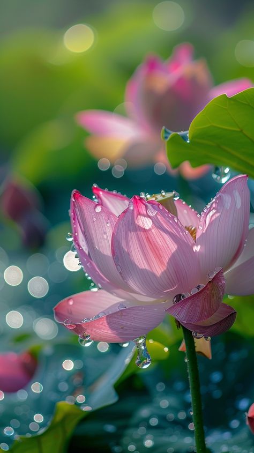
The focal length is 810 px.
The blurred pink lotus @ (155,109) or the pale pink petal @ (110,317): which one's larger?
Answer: The blurred pink lotus
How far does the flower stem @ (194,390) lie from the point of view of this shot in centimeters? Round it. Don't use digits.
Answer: Fifty-two centimetres
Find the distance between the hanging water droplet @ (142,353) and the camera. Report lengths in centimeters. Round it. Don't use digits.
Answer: Fifty-five centimetres
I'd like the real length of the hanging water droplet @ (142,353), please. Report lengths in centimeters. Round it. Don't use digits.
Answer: Two centimetres
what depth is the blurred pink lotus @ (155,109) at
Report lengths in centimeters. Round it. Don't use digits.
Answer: Ninety-one centimetres
